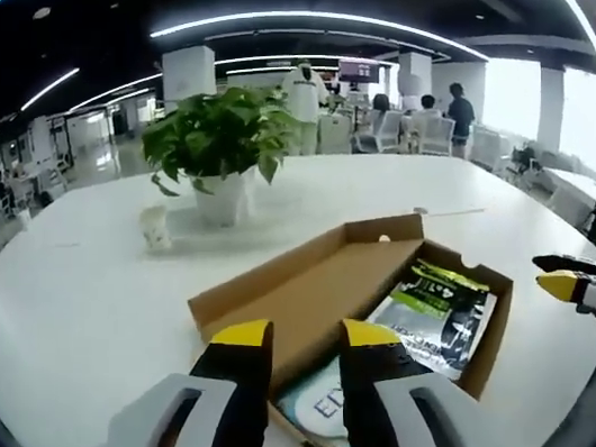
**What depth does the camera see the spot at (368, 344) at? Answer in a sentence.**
In camera coordinates, the spot at (368, 344) has a depth of 7.6 centimeters.

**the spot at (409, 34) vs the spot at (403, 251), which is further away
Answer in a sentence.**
Out of the spot at (409, 34) and the spot at (403, 251), the one further from the camera is the spot at (409, 34).

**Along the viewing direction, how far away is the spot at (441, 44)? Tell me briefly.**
The spot at (441, 44) sits 372.3 centimeters from the camera.

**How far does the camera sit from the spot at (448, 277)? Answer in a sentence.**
In camera coordinates, the spot at (448, 277) has a depth of 26.7 centimeters.

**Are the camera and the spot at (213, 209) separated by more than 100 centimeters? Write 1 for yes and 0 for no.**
0

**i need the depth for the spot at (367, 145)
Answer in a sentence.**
The estimated depth of the spot at (367, 145) from the camera is 285.6 centimeters.

